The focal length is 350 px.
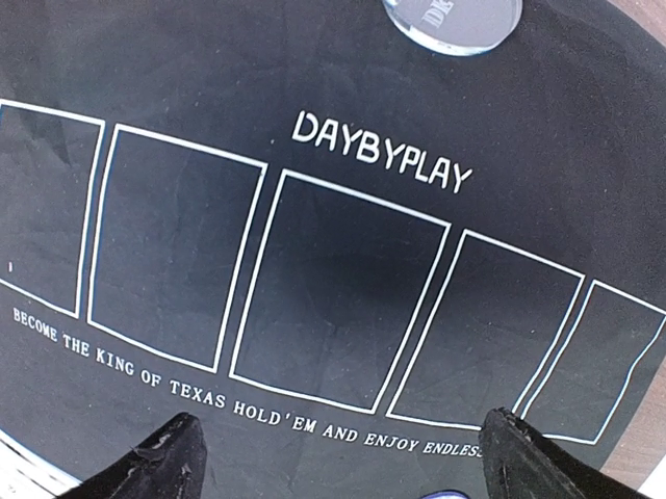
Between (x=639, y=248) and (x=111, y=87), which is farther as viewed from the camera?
(x=639, y=248)

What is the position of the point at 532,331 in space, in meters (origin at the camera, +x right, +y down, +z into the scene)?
(0.094, 0.041, 0.149)

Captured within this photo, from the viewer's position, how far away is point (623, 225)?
13.9 cm

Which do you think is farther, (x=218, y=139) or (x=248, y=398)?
(x=248, y=398)

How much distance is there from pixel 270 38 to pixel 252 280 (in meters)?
0.098

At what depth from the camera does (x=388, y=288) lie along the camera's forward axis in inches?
5.66

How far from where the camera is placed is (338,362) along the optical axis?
0.150 metres

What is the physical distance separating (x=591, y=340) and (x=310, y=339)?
0.485 feet

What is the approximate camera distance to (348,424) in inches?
6.15

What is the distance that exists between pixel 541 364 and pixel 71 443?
0.277 meters

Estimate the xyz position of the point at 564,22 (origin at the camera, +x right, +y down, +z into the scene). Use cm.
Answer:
(10.8, -10.7, 12.1)

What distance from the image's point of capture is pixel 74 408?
0.149 meters

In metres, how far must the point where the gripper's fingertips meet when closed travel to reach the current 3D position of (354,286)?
0.064

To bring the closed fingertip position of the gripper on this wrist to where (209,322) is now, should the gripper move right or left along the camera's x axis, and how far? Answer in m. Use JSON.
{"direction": "left", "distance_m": 0.057}

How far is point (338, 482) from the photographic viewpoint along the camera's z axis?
0.538ft

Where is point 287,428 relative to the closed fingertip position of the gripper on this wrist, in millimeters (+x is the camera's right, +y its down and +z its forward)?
(-26, 34, 64)

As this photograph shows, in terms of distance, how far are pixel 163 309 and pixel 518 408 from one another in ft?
0.604

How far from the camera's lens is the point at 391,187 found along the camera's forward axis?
0.136 m

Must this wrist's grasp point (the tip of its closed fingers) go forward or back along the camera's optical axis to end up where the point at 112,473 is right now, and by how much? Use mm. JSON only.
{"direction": "back", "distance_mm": 37}

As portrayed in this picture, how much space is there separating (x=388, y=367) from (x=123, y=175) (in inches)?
5.66

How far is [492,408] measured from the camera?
0.517ft

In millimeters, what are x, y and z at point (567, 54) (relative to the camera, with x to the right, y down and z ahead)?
(108, -90, 124)

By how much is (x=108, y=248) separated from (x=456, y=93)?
0.163 meters

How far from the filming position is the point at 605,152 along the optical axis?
133 mm

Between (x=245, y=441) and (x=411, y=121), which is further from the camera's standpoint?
(x=245, y=441)
